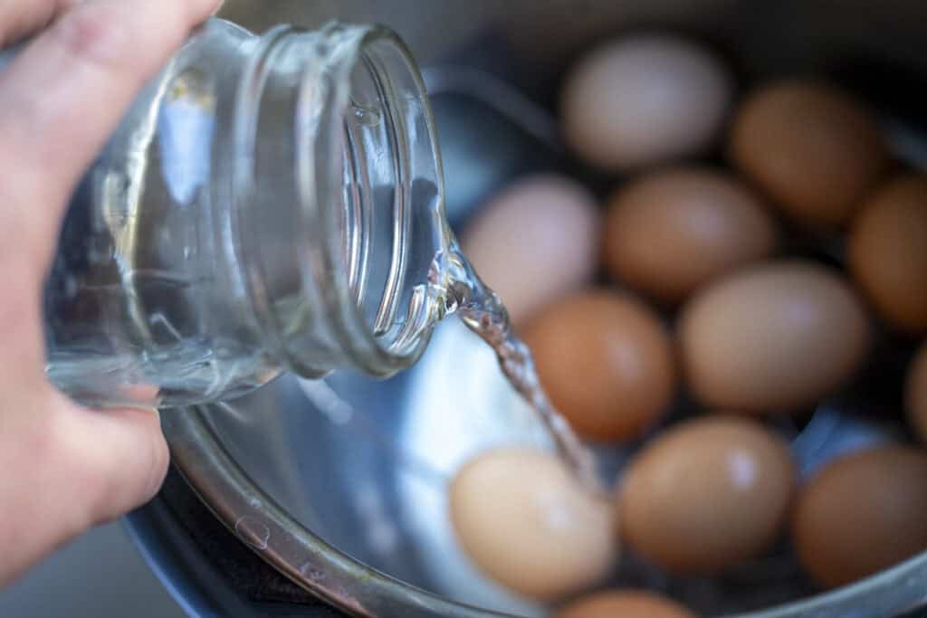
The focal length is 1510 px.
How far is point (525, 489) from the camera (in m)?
0.439
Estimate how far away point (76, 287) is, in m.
0.304
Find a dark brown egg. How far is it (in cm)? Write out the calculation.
Pixel: (683, 231)
Edge pixels: (604, 245), (770, 216)
Size in the image = √((770 − 604)² + (245 − 216)²) = 169 px
Physical size ≈ 5.4 cm
Depth = focal length × physical size ÷ size in the image = 1510 × 5.4 ÷ 169 = 48.2 cm
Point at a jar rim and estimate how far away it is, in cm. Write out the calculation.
Pixel: (324, 186)
Edge pixels: (358, 28), (369, 373)
Size in the image = √((369 − 358)² + (373 − 28)²) = 345 px
Physical size ≈ 6.9 cm
Depth = focal length × physical size ÷ size in the image = 1510 × 6.9 ÷ 345 = 30.2 cm
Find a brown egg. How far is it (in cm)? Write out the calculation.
Pixel: (771, 338)
Edge pixels: (684, 360), (864, 312)
Size in the image = √((864 − 684)² + (360 − 312)²) = 186 px
Physical size ≈ 5.5 cm
Depth = focal length × physical size ÷ size in the image = 1510 × 5.5 ÷ 186 = 44.7 cm
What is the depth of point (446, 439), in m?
0.492
